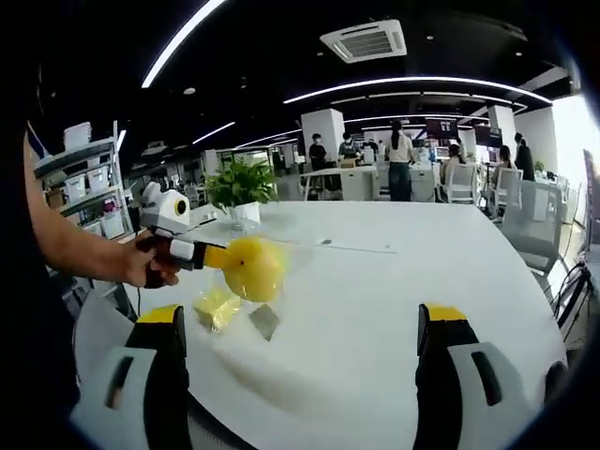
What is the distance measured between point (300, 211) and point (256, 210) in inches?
12.16

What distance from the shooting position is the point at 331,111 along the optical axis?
4.60m

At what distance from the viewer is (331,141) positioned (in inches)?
191.31

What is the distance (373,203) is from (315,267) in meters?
0.74

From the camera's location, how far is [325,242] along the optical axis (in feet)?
2.28

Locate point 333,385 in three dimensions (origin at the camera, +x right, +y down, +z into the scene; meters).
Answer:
(0.045, 0.231, 0.206)

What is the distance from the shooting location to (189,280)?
0.53 meters

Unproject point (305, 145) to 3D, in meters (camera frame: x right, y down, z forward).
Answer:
(0.099, -2.142, 5.284)

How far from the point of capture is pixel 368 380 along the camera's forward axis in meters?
0.20

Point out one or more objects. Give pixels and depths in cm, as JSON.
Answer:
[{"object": "round yellow block", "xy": [253, 267], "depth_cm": 21.6}, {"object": "white counter", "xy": [394, 309], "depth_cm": 33.2}]

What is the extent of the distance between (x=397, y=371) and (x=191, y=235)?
42.66 inches

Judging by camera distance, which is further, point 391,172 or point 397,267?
point 391,172

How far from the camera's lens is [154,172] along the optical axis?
4.58m

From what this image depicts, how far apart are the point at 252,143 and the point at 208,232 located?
5175 mm

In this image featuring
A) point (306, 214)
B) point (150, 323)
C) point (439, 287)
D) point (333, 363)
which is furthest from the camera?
point (306, 214)

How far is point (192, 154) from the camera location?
17.450 ft

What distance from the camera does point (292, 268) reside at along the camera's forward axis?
55.5 cm

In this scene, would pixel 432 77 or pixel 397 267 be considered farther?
pixel 432 77
